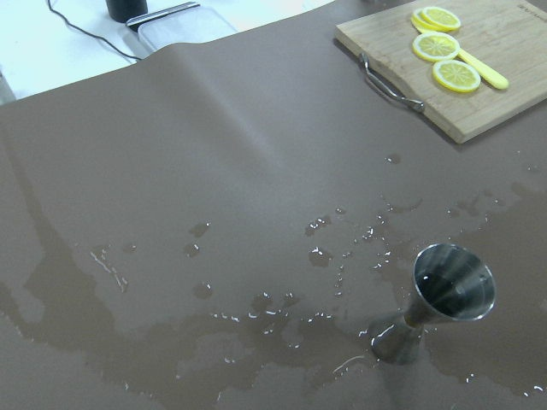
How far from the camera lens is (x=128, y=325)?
1.036 ft

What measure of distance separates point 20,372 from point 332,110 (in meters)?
0.396

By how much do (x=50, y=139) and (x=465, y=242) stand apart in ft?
1.427

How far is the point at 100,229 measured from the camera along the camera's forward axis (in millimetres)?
363

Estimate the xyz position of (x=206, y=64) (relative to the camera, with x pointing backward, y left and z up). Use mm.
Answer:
(-507, 86, 182)

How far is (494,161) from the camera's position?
44.5cm

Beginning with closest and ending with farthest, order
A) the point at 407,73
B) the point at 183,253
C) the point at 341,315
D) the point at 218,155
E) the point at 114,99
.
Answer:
the point at 341,315
the point at 183,253
the point at 218,155
the point at 114,99
the point at 407,73

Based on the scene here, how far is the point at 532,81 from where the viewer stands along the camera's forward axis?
1.672 ft

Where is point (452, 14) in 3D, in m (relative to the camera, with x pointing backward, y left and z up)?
(-0.575, -0.259, 0.279)

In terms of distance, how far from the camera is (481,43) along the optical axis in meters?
0.552

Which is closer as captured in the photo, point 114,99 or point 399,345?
point 399,345

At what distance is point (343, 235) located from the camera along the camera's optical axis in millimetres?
377

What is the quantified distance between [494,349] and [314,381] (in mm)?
152

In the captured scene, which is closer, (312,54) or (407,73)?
(407,73)

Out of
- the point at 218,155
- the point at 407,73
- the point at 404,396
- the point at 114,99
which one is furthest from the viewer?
the point at 407,73

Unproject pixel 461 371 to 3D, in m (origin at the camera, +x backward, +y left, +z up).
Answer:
(-0.312, -0.148, -0.129)

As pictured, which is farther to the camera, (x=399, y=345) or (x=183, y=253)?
(x=183, y=253)

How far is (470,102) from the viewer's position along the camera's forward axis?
47.3 centimetres

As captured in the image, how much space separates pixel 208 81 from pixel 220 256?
0.242 m

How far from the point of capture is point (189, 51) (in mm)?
517

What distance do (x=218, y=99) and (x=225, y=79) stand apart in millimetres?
37

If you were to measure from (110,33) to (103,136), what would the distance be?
1.251 ft

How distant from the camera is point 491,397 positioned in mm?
302
